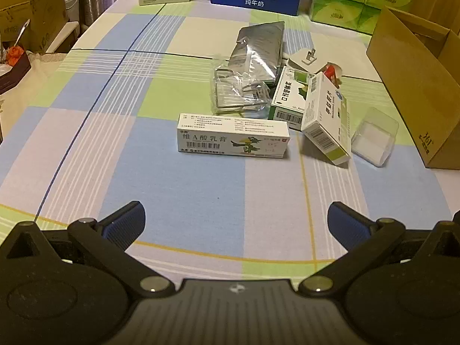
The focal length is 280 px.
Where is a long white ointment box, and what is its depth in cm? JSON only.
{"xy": [234, 141], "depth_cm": 30.8}
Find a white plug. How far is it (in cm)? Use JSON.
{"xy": [305, 57], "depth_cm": 45.2}
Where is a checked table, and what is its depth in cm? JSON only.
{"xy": [64, 137], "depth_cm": 30.9}
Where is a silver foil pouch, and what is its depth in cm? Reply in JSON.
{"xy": [258, 53], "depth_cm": 42.4}
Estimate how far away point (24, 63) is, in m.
0.800
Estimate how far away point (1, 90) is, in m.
0.718
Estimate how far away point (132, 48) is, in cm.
47.2
